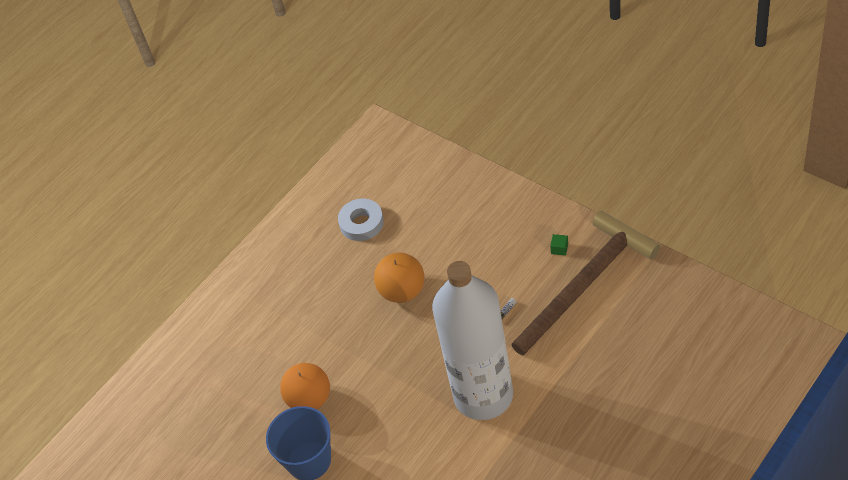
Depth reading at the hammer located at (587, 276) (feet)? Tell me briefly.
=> Depth: 6.6 feet.
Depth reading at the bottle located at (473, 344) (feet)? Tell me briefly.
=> Depth: 5.8 feet.
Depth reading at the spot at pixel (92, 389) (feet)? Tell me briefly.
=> Depth: 9.9 feet.
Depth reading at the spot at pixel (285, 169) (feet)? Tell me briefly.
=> Depth: 10.9 feet.
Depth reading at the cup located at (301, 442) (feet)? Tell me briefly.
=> Depth: 6.3 feet.
